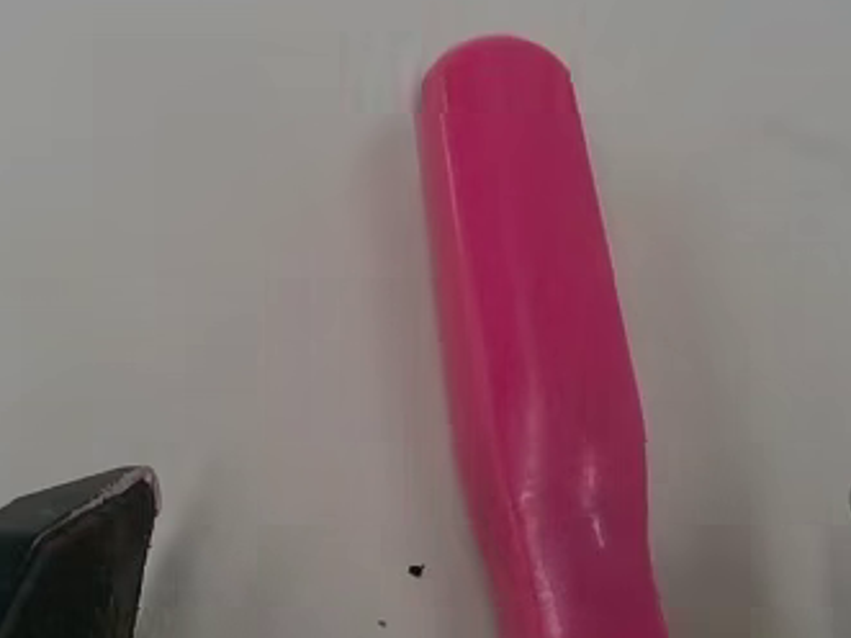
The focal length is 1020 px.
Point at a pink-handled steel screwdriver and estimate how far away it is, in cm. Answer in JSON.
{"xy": [546, 479], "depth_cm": 10.5}
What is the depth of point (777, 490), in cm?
12.1
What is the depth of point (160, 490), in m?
0.116
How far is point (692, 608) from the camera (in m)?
0.115
